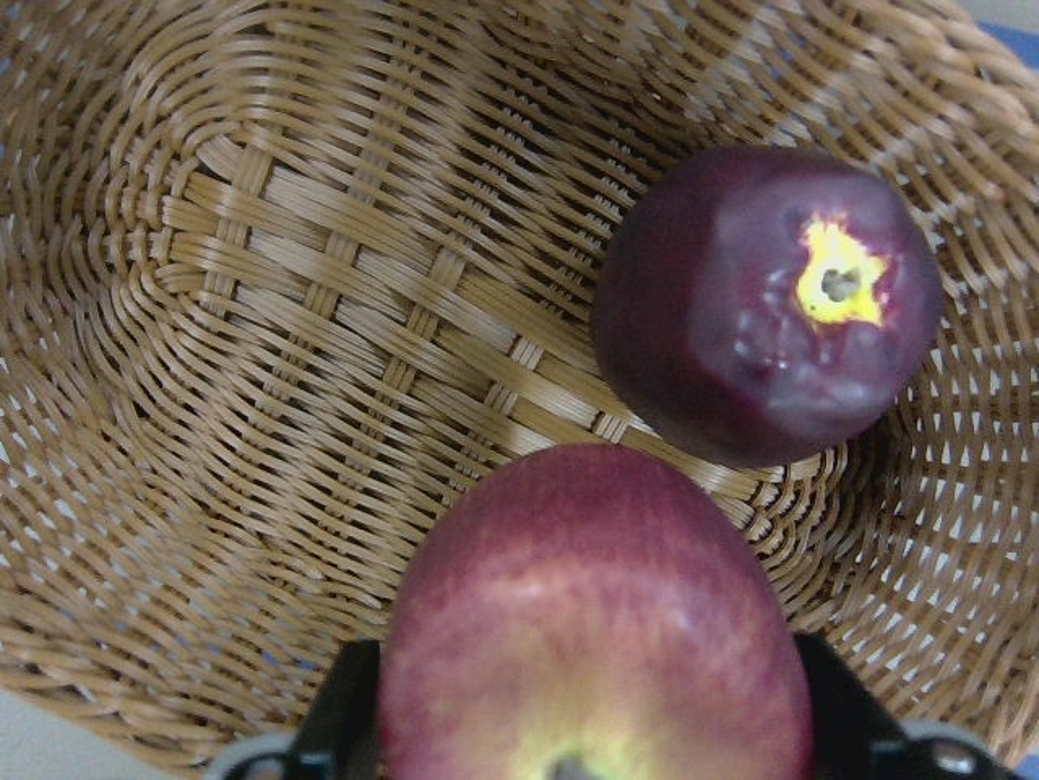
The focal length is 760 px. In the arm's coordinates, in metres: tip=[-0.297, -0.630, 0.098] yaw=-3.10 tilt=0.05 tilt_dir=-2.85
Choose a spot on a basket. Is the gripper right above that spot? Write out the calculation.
Basket: at (304, 231)
Where the gripper would land: (549, 547)
Error right in the picture ≈ -0.071 m
Error up in the picture ≈ 0.099 m
Picture right, in the arm's axes = (cos(yaw), sin(yaw)) = (cos(-3.10), sin(-3.10)) = (-0.999, -0.042)
Picture up, in the arm's axes = (-sin(yaw), cos(yaw)) = (0.042, -0.999)
Move = error right · picture right + error up · picture up = -0.071 · (-0.999, -0.042) + 0.099 · (0.042, -0.999) = (0.075, -0.096) m
Target = tip + move = (-0.297, -0.630) + (0.075, -0.096) = (-0.222, -0.726) m
Length of the move = √(0.075² + (-0.096)²) = 0.122 m
Lined up (within 0.02 m)? 0.122 ≥ 0.02, so no
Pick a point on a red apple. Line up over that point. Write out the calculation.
Red apple: at (590, 629)
Where the gripper would land: (549, 547)
Error right in the picture ≈ -0.003 m
Error up in the picture ≈ 0.025 m (measured parallel to the ground, though from here the point appears below the landing spot)
Picture right, in the arm's axes = (cos(yaw), sin(yaw)) = (cos(-3.10), sin(-3.10)) = (-0.999, -0.042)
Picture up, in the arm's axes = (-sin(yaw), cos(yaw)) = (0.042, -0.999)
Move = error right · picture right + error up · picture up = -0.003 · (-0.999, -0.042) + 0.025 · (0.042, -0.999) = (0.004, -0.025) m
Target = tip + move = (-0.297, -0.630) + (0.004, -0.025) = (-0.293, -0.655) m
Length of the move = √(0.004² + (-0.025)²) = 0.025 m
Lined up before the move (within 0.02 m)? 0.025 ≥ 0.02, so no
